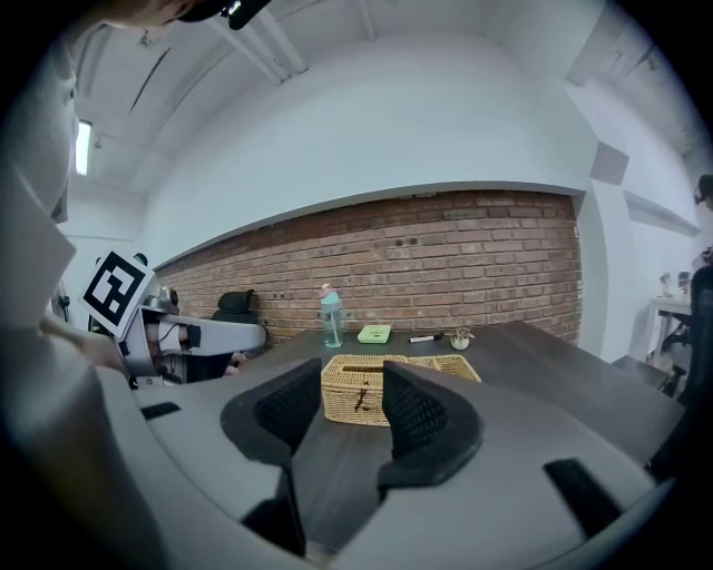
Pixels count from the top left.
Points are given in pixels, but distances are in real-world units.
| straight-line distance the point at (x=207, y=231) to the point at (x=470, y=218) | 1769 mm. |
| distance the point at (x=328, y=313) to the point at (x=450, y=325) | 601 mm. |
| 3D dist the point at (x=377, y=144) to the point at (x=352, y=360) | 920 mm. |
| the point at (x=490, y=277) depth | 699 mm. |
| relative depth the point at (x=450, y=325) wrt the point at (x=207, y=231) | -286 mm. |
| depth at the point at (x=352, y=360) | 377 mm. |
